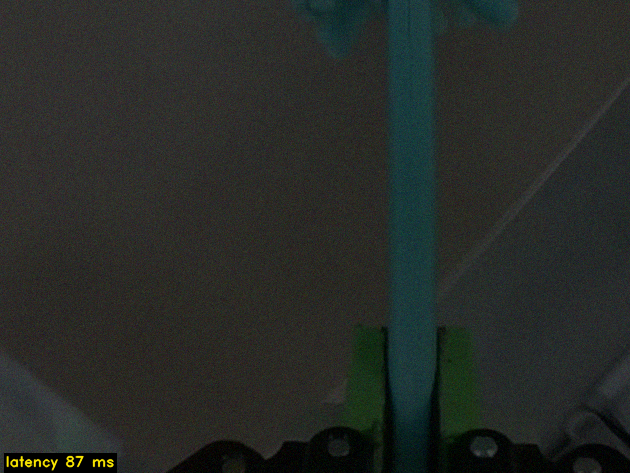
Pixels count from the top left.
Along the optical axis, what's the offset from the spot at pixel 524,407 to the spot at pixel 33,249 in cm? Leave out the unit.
-101.2
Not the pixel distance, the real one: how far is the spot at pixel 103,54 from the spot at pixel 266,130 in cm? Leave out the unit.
11.7
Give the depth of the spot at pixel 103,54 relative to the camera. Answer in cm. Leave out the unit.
41.3
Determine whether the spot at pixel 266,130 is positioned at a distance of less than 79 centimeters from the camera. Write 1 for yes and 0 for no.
1
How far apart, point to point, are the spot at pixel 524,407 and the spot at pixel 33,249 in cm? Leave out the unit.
126.6
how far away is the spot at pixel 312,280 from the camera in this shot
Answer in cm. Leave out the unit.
46.2
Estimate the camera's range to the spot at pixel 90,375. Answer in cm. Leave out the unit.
47.8
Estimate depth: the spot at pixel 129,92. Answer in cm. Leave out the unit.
42.1
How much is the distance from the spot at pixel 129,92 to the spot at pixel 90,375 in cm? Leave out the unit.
20.6
